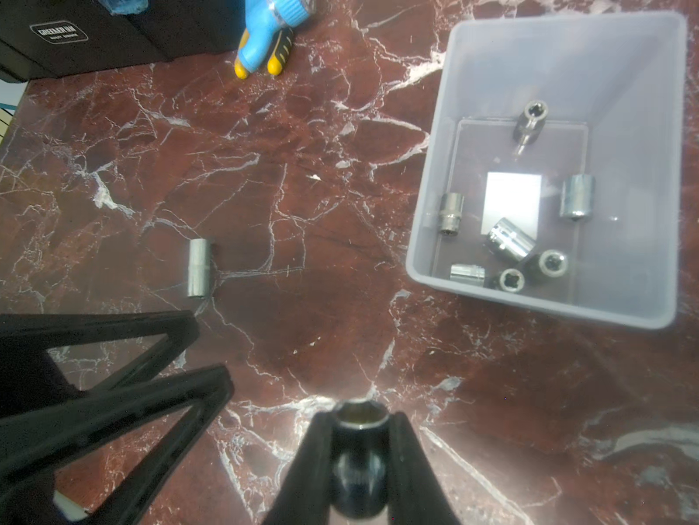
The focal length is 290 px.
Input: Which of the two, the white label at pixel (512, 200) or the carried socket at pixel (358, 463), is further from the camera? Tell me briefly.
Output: The white label, I'd say.
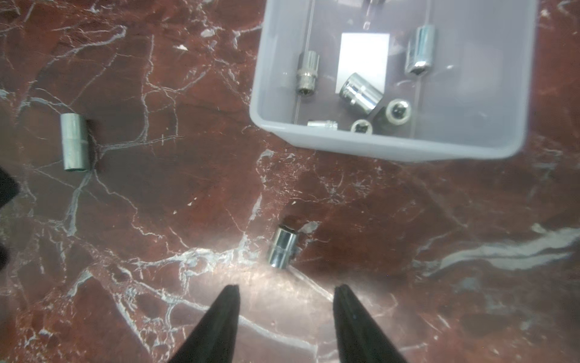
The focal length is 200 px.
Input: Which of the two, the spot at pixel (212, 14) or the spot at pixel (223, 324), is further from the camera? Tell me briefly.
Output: The spot at pixel (212, 14), I'd say.
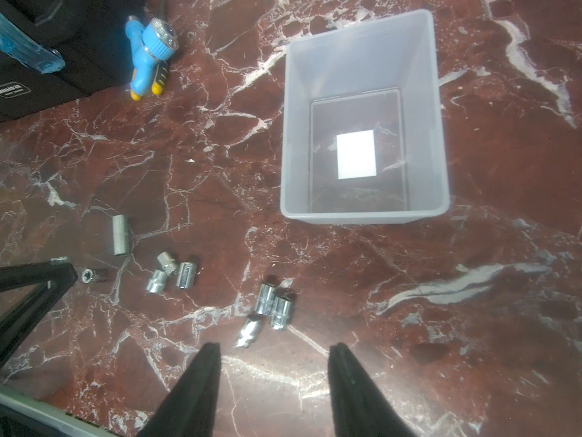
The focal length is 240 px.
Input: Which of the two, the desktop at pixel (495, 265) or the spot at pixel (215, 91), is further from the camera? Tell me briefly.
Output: The spot at pixel (215, 91), I'd say.
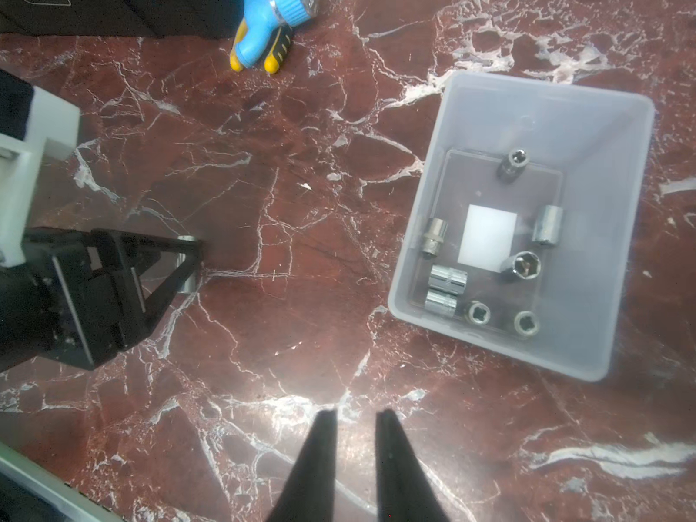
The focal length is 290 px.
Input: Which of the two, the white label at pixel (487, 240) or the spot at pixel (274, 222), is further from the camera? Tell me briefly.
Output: The spot at pixel (274, 222), I'd say.
